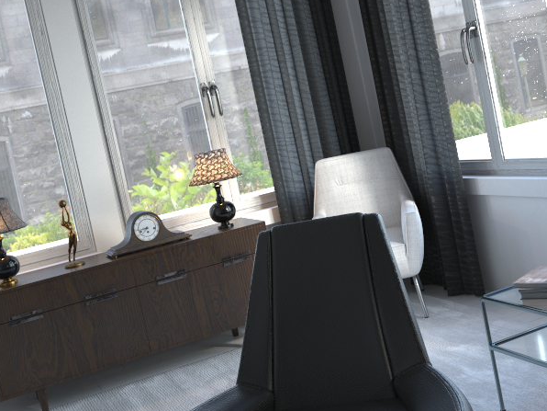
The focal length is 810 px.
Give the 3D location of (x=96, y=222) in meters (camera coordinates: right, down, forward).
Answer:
(-0.93, 0.09, 4.30)

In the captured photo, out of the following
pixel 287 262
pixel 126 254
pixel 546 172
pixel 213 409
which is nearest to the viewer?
pixel 213 409

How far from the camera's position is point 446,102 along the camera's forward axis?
13.2ft

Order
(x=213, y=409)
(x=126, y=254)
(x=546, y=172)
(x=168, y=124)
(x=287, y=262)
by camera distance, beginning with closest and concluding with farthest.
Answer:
1. (x=213, y=409)
2. (x=287, y=262)
3. (x=546, y=172)
4. (x=126, y=254)
5. (x=168, y=124)

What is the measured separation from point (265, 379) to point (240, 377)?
0.07 meters

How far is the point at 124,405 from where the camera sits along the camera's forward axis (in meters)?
3.68

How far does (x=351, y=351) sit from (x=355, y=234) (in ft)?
1.07

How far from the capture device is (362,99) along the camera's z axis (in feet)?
15.9

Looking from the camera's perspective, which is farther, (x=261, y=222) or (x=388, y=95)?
(x=388, y=95)

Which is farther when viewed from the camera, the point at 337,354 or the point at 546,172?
the point at 546,172

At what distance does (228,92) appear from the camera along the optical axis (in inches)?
179

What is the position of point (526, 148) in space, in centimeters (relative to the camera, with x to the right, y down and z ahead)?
(119, -27, 379)

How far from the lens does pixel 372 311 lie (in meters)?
2.24

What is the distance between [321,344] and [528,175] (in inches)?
75.5

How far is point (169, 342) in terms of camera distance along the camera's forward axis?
3.96 meters

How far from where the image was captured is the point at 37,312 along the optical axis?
3.72 m

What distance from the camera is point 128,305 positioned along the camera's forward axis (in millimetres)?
3884

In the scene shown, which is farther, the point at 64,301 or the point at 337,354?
the point at 64,301

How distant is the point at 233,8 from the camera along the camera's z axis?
14.9ft

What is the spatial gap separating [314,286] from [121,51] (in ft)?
8.06

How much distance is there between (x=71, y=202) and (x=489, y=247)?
2.17 meters

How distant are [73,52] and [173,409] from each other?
191cm

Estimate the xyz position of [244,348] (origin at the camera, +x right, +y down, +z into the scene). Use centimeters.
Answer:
(-8, 40, 234)
